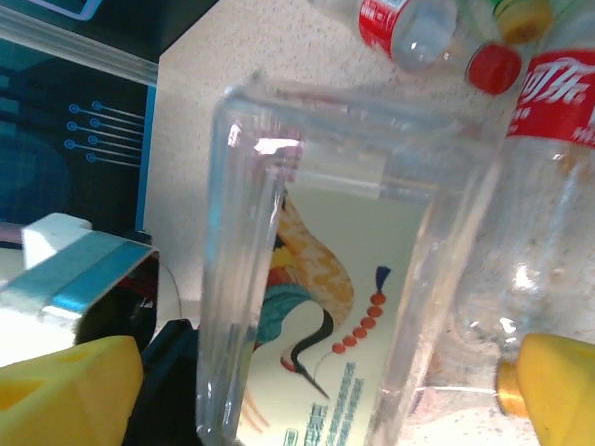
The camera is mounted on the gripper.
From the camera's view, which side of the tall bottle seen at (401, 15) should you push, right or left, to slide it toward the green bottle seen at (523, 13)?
Left.
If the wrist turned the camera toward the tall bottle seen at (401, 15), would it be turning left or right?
Right.
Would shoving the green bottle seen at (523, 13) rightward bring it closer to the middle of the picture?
No.
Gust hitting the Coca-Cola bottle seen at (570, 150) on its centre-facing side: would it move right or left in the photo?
Right.
